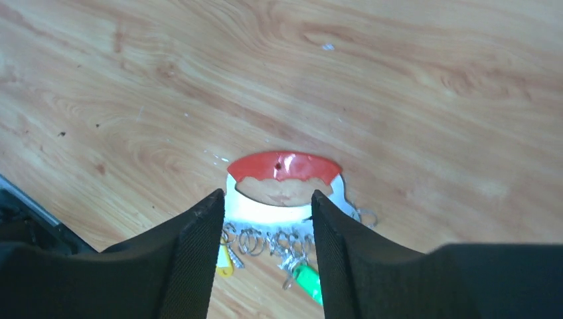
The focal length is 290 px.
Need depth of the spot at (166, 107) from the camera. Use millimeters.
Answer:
332
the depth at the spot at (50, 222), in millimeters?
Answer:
432
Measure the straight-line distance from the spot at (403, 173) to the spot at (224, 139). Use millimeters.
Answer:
179
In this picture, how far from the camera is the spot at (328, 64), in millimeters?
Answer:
258
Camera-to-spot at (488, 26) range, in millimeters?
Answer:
211
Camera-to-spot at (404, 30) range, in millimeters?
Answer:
232
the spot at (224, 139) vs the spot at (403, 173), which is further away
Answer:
spot at (224, 139)
